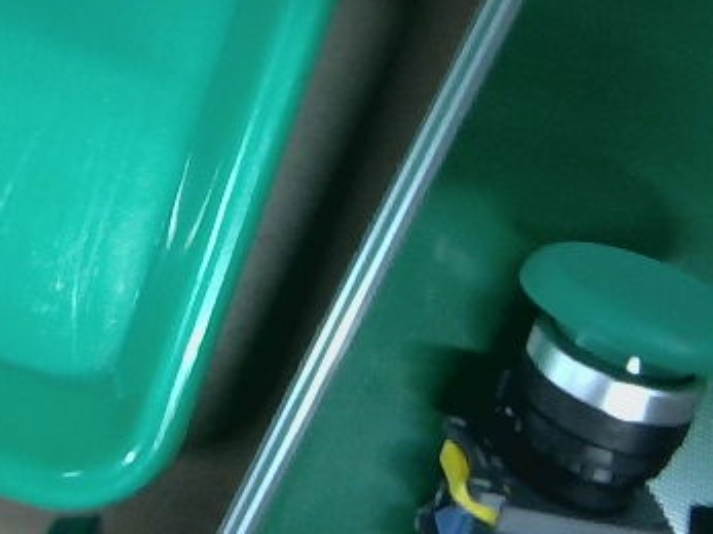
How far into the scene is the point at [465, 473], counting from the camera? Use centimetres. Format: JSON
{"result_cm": 19.9}
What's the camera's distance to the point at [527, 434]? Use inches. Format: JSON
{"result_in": 7.8}
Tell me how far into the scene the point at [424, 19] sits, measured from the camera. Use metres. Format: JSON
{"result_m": 0.224}
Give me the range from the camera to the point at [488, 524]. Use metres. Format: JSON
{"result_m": 0.194}
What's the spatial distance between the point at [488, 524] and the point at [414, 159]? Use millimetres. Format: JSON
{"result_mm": 75}
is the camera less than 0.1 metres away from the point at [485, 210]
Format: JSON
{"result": false}
